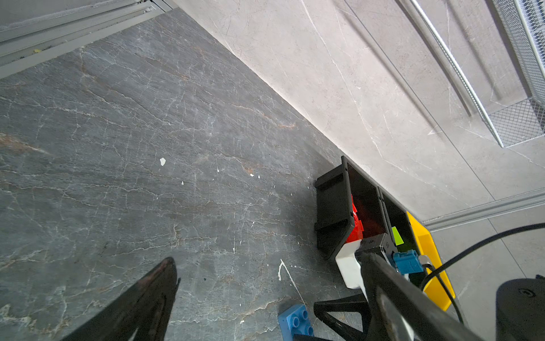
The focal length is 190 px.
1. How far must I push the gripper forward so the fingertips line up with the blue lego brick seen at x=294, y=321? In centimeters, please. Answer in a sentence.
Along the gripper's pointing direction, the blue lego brick seen at x=294, y=321 lies ahead of the fingertips by 6.0 cm.
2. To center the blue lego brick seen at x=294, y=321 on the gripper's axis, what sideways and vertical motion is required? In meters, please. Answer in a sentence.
Aligning the claw with the blue lego brick seen at x=294, y=321 in the gripper's own frame takes 0.027 m to the right and 0.169 m down.
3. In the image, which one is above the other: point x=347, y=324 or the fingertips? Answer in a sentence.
The fingertips appear above point x=347, y=324 in the image.
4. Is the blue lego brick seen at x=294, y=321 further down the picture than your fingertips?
Yes.
